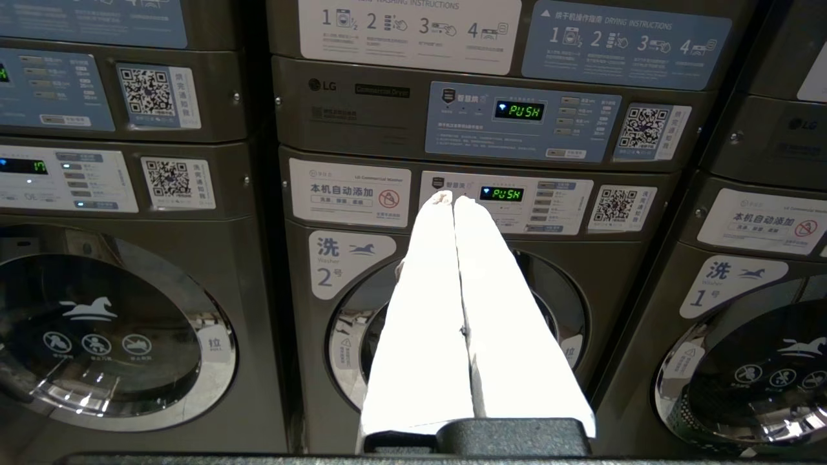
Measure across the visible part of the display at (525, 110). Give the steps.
Actual size ≈ 6.9 cm
Endpoints: (495, 109), (543, 112)
Size in the image = √((543 - 495)² + (112 - 109)²) = 48 px
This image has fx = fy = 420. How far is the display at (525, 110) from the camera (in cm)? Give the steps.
Depth = focal length · actual size / size in the image = 420 · 6.9 / 48 = 60.4 cm
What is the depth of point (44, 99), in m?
0.566
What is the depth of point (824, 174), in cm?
63.8
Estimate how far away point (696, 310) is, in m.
0.792
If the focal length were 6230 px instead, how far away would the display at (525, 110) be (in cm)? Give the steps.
Depth = focal length · actual size / size in the image = 6230 · 6.9 / 48 = 895.6 cm
